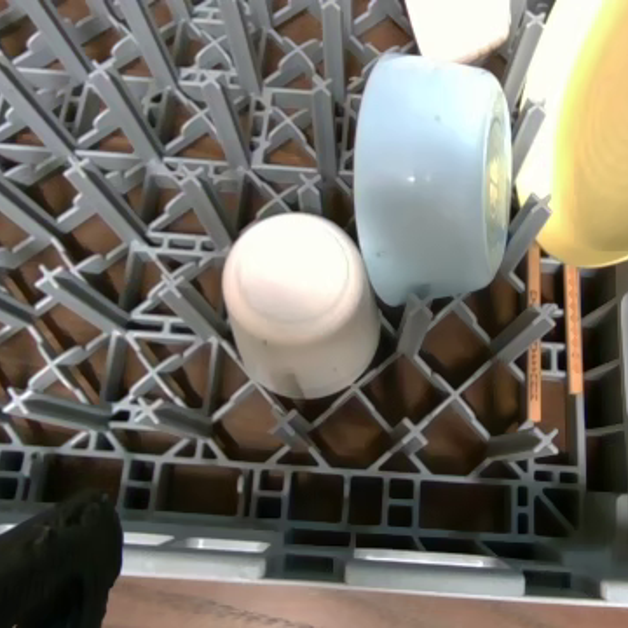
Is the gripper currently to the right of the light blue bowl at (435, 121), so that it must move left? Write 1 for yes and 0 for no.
0
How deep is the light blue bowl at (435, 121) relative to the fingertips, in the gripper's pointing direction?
around 163 mm
